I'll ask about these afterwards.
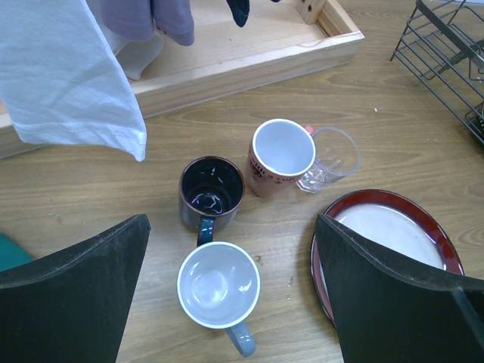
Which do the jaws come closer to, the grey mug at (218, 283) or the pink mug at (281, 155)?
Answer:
grey mug
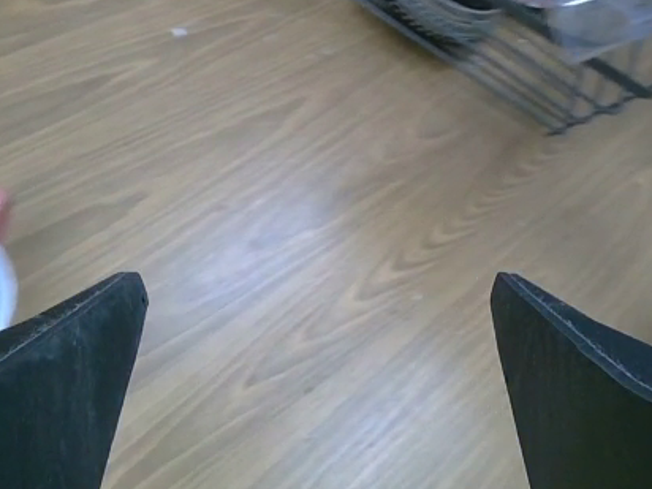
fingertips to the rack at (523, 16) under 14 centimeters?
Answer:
No.
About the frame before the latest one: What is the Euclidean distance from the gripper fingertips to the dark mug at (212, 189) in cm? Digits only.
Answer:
19.9
